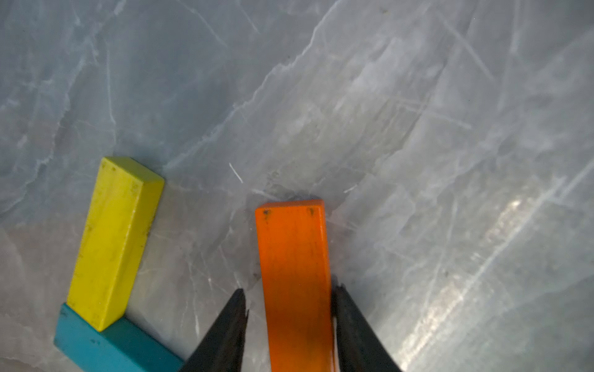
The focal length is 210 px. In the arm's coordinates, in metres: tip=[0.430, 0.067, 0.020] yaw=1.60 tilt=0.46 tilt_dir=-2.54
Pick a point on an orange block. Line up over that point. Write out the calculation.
Orange block: pixel (294, 273)
Spot straight below the gripper: (292, 301)
Error right in the picture ≈ 0.003 m
Error up in the picture ≈ 0.016 m
Picture right, in the arm's axes = (cos(yaw), sin(yaw)) = (cos(1.60), sin(1.60)) = (-0.029, 1.000)
Picture up, in the arm's axes = (-sin(yaw), cos(yaw)) = (-1.000, -0.029)
Move = error right × picture right + error up × picture up = 0.003 × (-0.029, 1.000) + 0.016 × (-1.000, -0.029) = (-0.016, 0.003) m
Target = tip + move = (0.430, 0.067) + (-0.016, 0.003) = (0.414, 0.070) m
Length of the move = √((-0.016)² + 0.003²) = 0.016 m
Lined up to begin with (within 0.02 m)? 0.016 < 0.02, so yes
